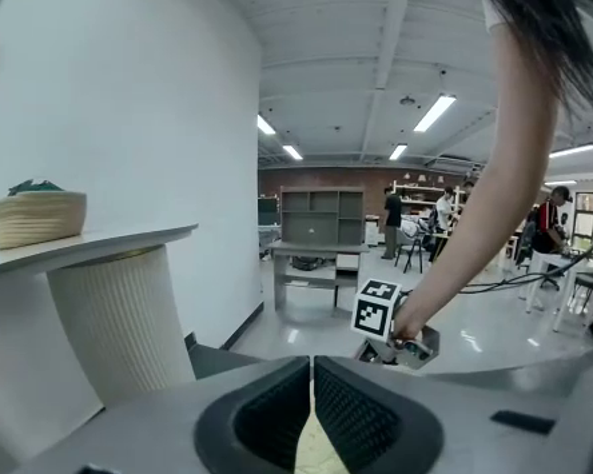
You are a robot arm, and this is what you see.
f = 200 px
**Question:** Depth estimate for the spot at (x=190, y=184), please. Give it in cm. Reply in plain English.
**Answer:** The spot at (x=190, y=184) appears at a camera distance of 108.3 cm.

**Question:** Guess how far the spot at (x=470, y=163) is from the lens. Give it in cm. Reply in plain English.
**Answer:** In camera coordinates, the spot at (x=470, y=163) has a depth of 421.7 cm.

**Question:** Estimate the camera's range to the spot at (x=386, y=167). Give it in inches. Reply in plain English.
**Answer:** Looking through the camera, the spot at (x=386, y=167) is about 191.6 in away.

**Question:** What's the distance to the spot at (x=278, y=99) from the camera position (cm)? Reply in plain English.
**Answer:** Along the camera's viewing axis, the spot at (x=278, y=99) is 294.1 cm out.

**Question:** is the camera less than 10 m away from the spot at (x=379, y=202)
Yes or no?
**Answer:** Yes.

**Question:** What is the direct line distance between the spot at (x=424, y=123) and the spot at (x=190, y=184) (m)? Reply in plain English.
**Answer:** The direct distance between the spot at (x=424, y=123) and the spot at (x=190, y=184) works out to 3.201 m.

